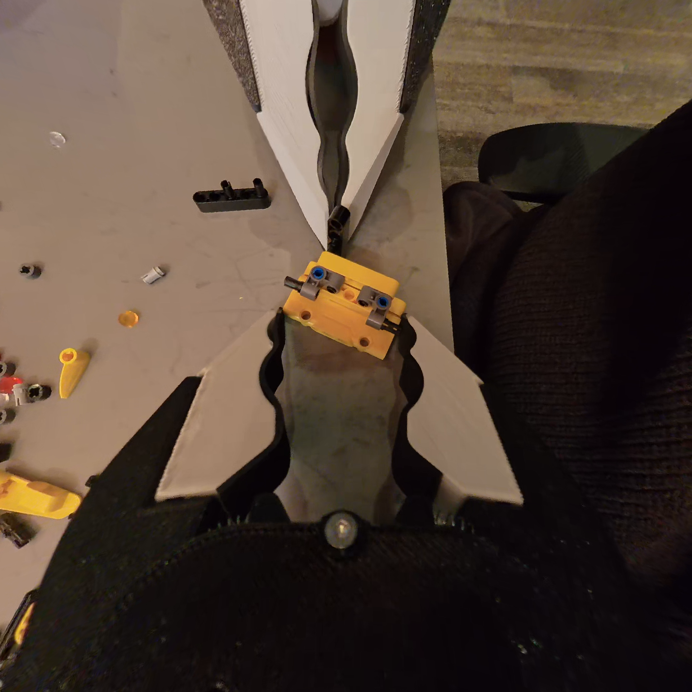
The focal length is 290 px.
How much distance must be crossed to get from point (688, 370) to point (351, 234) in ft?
0.530

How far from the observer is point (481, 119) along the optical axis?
1.121 metres

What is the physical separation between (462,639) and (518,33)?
6.342 ft

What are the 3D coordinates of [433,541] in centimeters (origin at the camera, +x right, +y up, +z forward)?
(1.5, -3.4, 5.1)

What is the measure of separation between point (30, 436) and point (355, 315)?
15.9cm

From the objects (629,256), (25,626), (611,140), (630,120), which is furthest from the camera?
(630,120)

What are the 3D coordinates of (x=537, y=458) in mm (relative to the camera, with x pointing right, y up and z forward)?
(46, -27, 69)

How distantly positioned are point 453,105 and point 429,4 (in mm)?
1360

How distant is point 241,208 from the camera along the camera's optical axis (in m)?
0.162

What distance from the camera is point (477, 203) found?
286mm

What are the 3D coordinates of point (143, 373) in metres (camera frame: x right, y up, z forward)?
(-0.099, -0.014, 0.141)

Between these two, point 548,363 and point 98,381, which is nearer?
point 98,381

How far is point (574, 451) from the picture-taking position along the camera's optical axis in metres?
0.149

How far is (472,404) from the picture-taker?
0.275 ft

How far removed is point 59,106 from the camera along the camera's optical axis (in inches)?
6.69

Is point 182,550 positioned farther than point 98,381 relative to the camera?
No

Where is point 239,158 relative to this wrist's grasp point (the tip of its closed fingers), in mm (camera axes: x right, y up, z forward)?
(-62, 96, 18)

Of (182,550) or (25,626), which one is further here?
(25,626)

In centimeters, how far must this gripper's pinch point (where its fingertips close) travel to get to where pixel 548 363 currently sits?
12.1

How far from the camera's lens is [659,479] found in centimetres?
12.5

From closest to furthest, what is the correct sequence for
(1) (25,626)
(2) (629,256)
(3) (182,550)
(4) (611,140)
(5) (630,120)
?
(3) (182,550) < (1) (25,626) < (2) (629,256) < (4) (611,140) < (5) (630,120)

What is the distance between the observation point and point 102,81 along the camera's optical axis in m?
0.176

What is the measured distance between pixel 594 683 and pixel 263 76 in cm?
17.4

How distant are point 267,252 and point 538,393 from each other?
173 mm

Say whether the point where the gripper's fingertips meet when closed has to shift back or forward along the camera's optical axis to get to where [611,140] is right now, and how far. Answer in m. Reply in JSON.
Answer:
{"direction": "forward", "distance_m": 0.140}

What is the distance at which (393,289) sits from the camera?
0.133 m

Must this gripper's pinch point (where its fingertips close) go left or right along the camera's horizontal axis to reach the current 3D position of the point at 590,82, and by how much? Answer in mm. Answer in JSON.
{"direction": "right", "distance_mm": 998}
